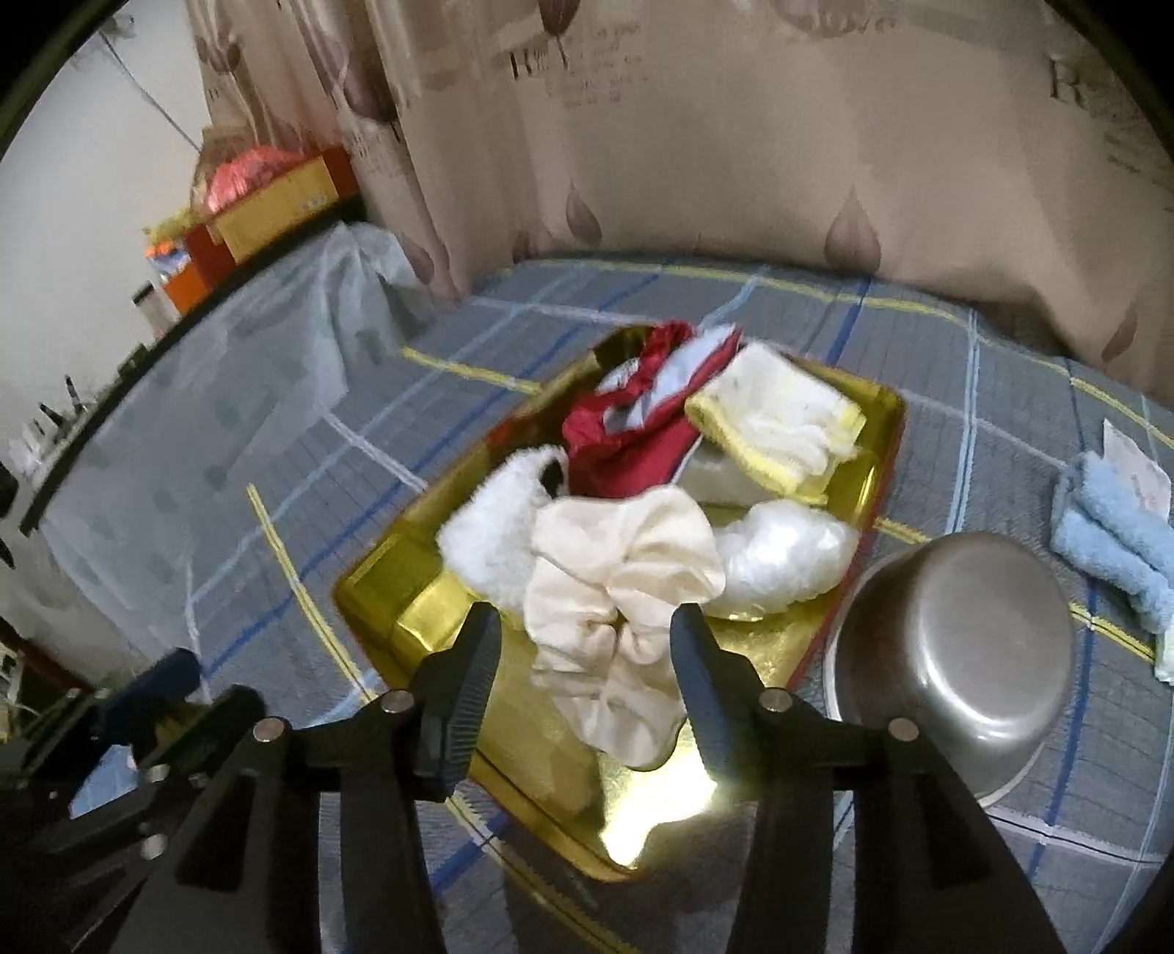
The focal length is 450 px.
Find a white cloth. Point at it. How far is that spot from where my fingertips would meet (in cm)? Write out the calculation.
Where the fingertips would meet: pixel (588, 622), depth ≈ 12.9 cm
White cloth: pixel (483, 541), depth ≈ 17.7 cm
Ahead = object depth − fingertip depth = 17.7 − 12.9 = 4.8 cm
Right of the fingertips ≈ -4.2 cm
Down from the fingertips ≈ -1.9 cm
Total distance = √(ahead² + right² + down²) = √(4.8² + (-4.2)² + (-1.9)²) = 6.7 cm
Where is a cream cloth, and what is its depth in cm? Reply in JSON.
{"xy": [637, 558], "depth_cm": 15.1}
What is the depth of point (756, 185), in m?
0.31
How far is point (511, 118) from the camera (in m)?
0.40
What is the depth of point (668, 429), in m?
0.20
